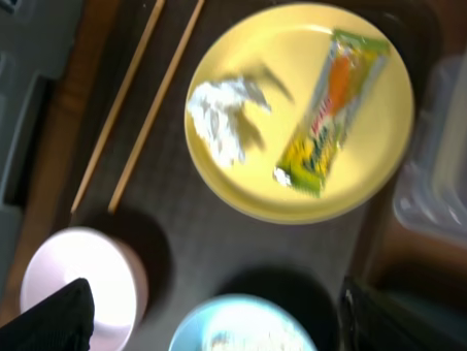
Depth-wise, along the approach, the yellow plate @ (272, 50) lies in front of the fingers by 25.6 cm.
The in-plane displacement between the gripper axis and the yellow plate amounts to 5.6 cm to the right and 5.6 cm up.
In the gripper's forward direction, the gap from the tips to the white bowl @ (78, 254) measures 19.7 cm.
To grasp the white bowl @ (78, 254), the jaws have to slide left.
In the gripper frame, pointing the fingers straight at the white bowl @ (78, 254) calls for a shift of 13.0 cm to the left and 12.8 cm down.
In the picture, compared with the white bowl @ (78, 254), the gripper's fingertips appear lower.
